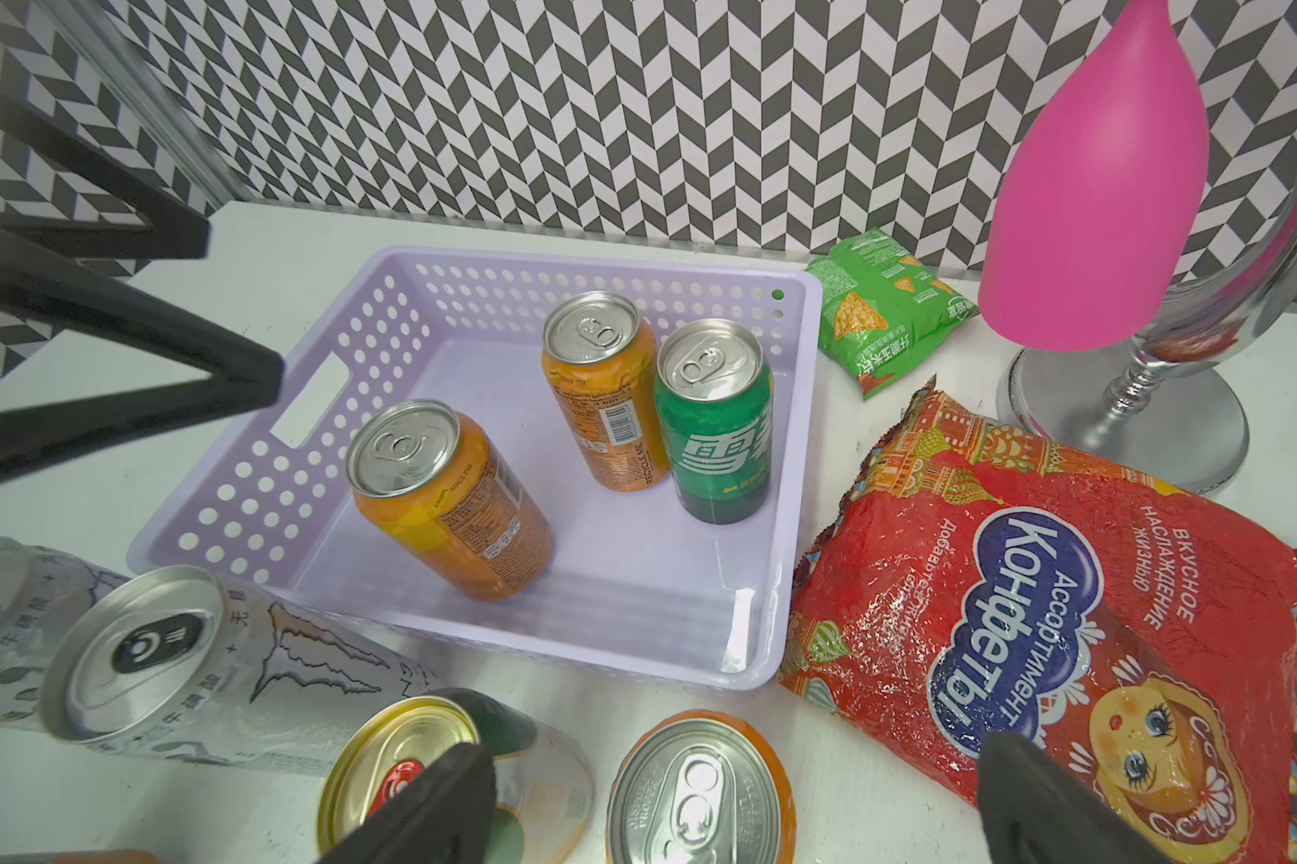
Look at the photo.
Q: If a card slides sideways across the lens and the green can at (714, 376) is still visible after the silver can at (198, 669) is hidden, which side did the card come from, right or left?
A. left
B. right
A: A
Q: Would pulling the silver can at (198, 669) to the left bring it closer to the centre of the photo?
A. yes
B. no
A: B
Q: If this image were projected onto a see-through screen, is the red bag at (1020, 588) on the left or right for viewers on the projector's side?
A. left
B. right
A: B
